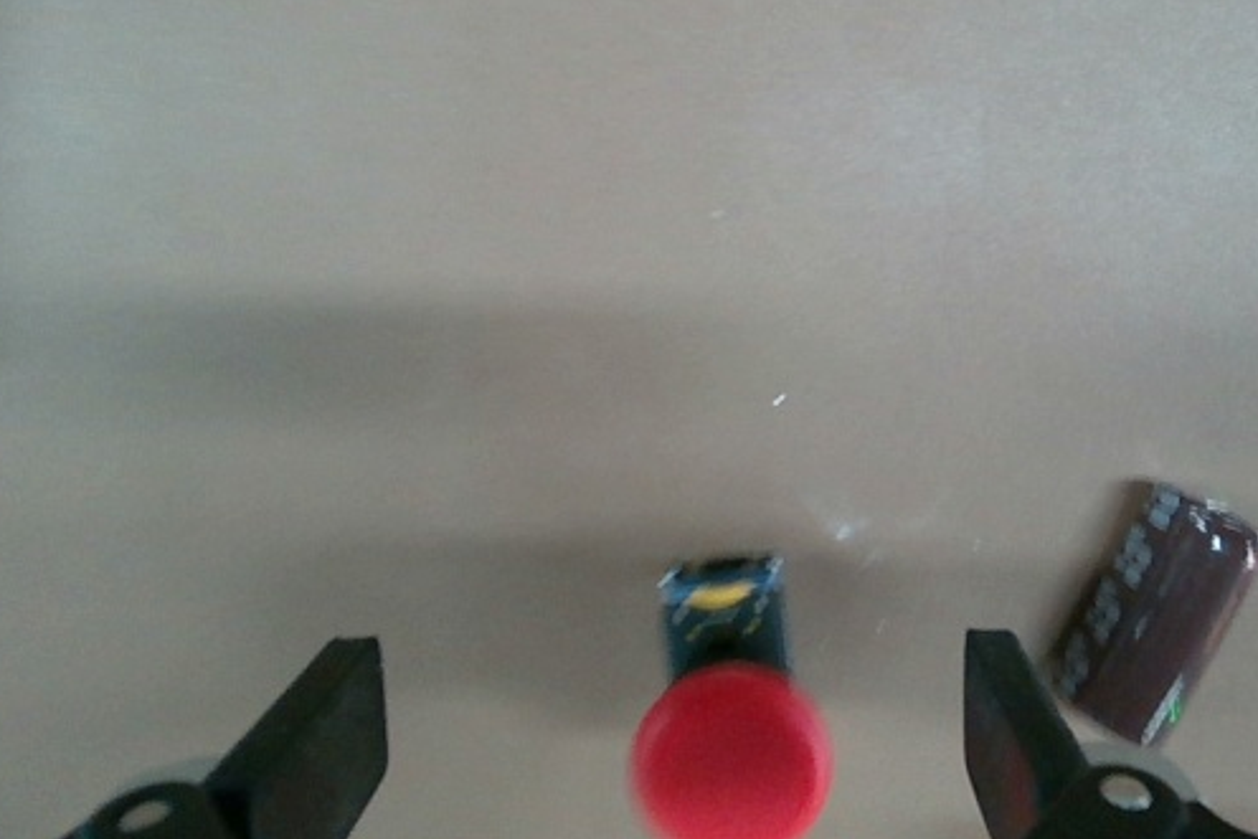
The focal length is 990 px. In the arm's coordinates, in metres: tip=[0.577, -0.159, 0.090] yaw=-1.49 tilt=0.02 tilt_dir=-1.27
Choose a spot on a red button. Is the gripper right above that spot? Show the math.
Red button: pixel (729, 749)
Going straight down, the gripper lands at: (696, 491)
Gap right in the image ~ 0.008 m
Gap up in the image ~ -0.028 m
Image right, in the arm's axes = (cos(yaw), sin(yaw)) = (cos(-1.49), sin(-1.49)) = (0.081, -0.997)
Image up, in the arm's axes = (-sin(yaw), cos(yaw)) = (0.997, 0.081)
Move = gap right * image right + gap up * image up = 0.008 * (0.081, -0.997) + (-0.028) * (0.997, 0.081) = (-0.027, -0.010) m
Goal = tip + move = (0.577, -0.159) + (-0.027, -0.010) = (0.550, -0.169) m
Distance to move = sqrt((-0.027)**2 + (-0.010)**2) = 0.029 m
Lined up (within 0.02 m)? 0.029 >= 0.02, so no
